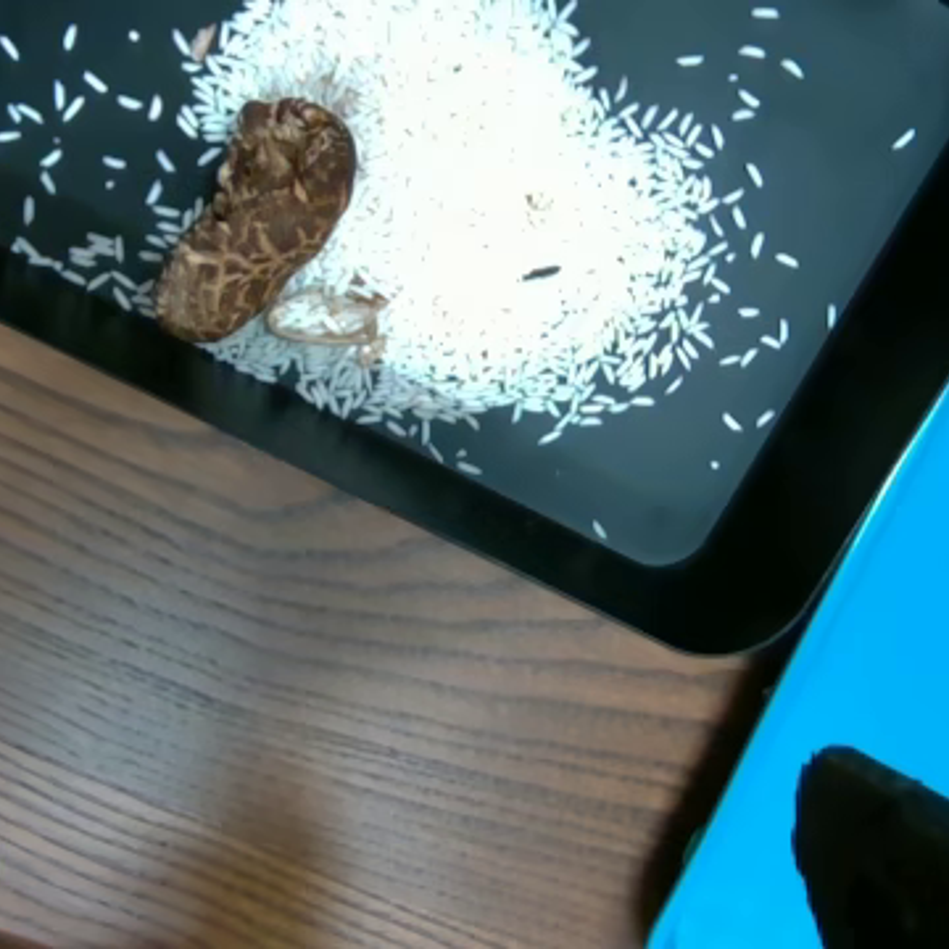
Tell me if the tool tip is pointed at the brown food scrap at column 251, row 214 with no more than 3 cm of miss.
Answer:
no
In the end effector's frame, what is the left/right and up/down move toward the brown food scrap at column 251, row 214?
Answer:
left 3.3 cm / up 3.9 cm
